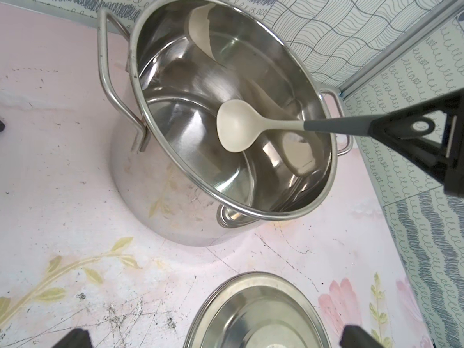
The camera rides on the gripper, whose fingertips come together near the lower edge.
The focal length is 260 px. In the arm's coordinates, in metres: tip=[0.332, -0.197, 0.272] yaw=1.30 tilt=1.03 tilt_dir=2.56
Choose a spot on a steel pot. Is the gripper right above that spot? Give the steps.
Steel pot: at (206, 55)
Spot straight below the gripper: (114, 340)
Offset right in the image: about 0.053 m
Offset up in the image: about 0.347 m
Image right, in the arm's axes = (cos(yaw), sin(yaw)) = (cos(1.30), sin(1.30)) = (0.267, 0.964)
Image up, in the arm's axes = (-sin(yaw), cos(yaw)) = (-0.964, 0.267)
Move = offset right * image right + offset up * image up = 0.053 * (0.267, 0.964) + 0.347 * (-0.964, 0.267) = (-0.320, 0.144) m
New position = tip + move = (0.332, -0.197) + (-0.320, 0.144) = (0.012, -0.053) m
Length of the move = sqrt((-0.320)^2 + 0.144^2) = 0.351 m
Lined up (within 0.02 m)? 0.351 >= 0.02, so no
